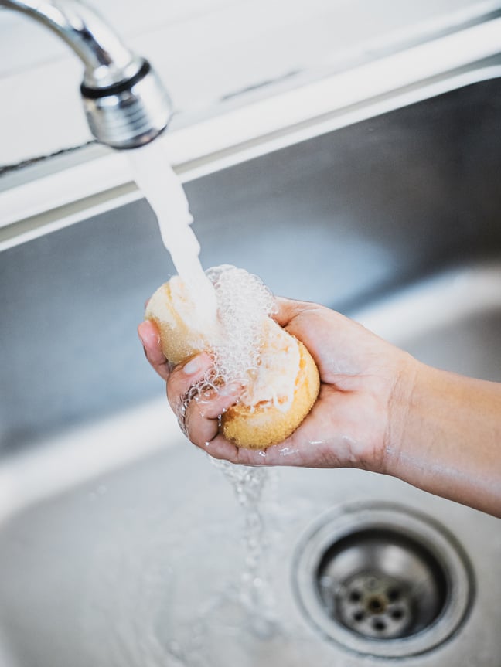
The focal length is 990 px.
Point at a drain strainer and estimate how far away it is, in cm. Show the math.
Pixel: (383, 580)
Edge pixels: (298, 555), (468, 606)
Size in the image = √((468 - 298)² + (606 - 555)²) = 177 px
Real size ≈ 11.0 cm
Depth = focal length × real size / size in the image = 990 × 11.0 / 177 = 61.5 cm
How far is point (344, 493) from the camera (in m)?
0.642
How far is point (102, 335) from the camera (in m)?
0.622
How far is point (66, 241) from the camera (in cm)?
56.4
